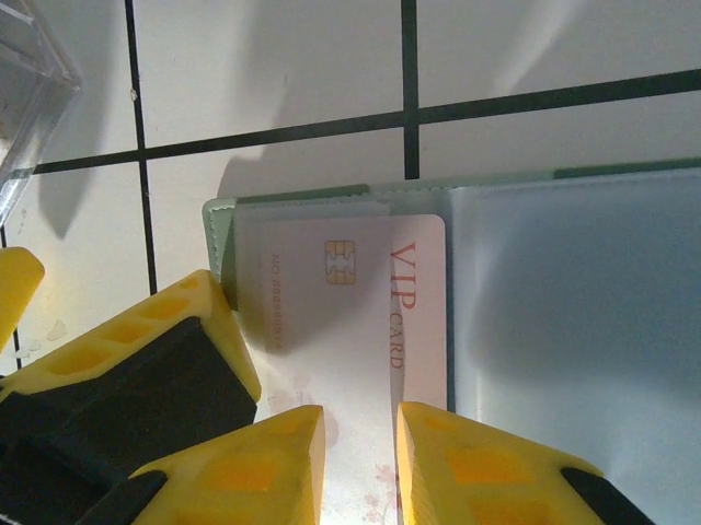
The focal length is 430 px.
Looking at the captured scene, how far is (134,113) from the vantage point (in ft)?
0.495

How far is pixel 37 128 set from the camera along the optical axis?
0.169m

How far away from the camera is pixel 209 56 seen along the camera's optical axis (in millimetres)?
133

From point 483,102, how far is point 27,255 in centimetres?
18.0

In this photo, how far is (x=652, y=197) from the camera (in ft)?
0.266

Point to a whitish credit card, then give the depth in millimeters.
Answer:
(351,294), 112 millimeters

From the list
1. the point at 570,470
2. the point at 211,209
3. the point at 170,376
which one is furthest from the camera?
the point at 211,209

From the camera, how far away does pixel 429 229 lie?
0.101 m

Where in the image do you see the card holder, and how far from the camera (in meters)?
(571, 328), 0.089 meters

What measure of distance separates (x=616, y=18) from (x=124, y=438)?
4.91 inches

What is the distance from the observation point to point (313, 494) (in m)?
0.077

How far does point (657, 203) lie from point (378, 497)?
9.7 cm

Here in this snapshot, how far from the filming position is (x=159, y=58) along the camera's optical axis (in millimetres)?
143

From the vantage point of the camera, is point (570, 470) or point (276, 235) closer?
point (570, 470)

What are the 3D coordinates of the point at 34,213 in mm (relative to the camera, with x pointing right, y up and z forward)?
(-137, 23, 186)

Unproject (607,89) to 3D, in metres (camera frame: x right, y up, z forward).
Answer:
(0.053, 0.037, 0.088)

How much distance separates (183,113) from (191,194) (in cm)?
2.6

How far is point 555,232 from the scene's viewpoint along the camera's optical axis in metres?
0.089

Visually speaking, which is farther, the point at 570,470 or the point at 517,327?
the point at 517,327
